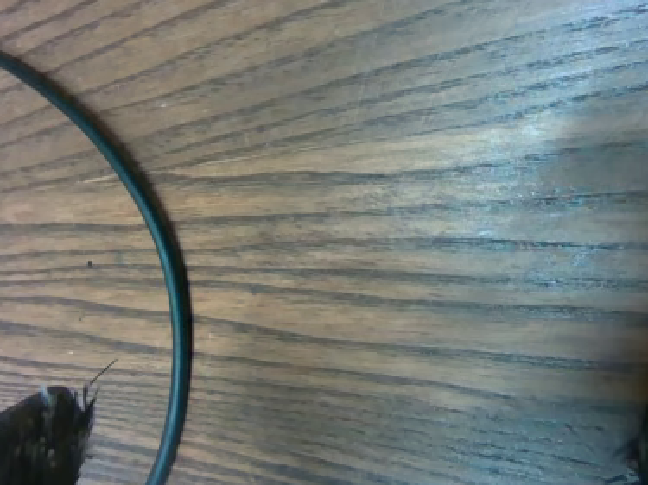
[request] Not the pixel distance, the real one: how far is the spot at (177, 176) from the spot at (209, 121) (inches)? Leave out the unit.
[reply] 0.7
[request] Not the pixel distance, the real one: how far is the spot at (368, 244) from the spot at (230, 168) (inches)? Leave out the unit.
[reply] 1.5
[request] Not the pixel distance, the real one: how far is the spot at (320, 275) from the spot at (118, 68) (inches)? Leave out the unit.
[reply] 3.0
